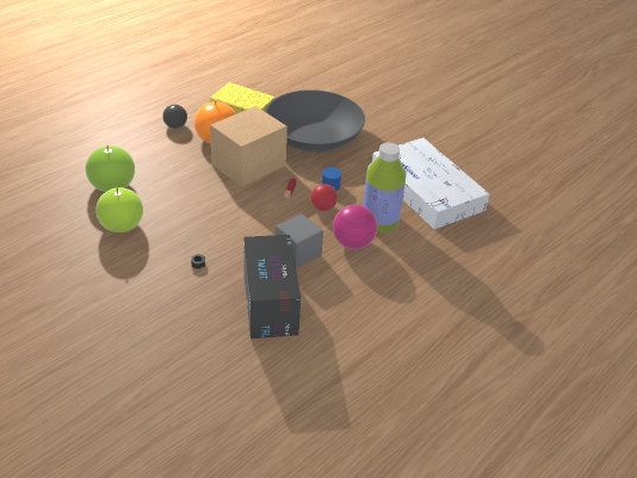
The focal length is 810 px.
What's the camera's distance to the bowl at (317, 119)? Report lengths in meters. Tell me briefly. 1.47 m.
What distance is the box at (438, 185) from the camera at? Report lengths in meters. Tell me briefly. Depth: 1.29 m.
For this image, determine the depth of the block at (302, 239). Report lengths in meters. Tell me briefly. 1.15 m, roughly.
What's the spatial distance between the ball at (354, 227) and the block at (302, 239)? Report lengths in meters. Tell me briefly. It's about 0.08 m.
Point (372, 169) to the box at (438, 185), how far? Report lengths in meters. Tell me briefly. Roughly 0.15 m.
distance camera the ball at (354, 227)
Report lengths in meters. Tell me briefly. About 1.17 m from the camera.
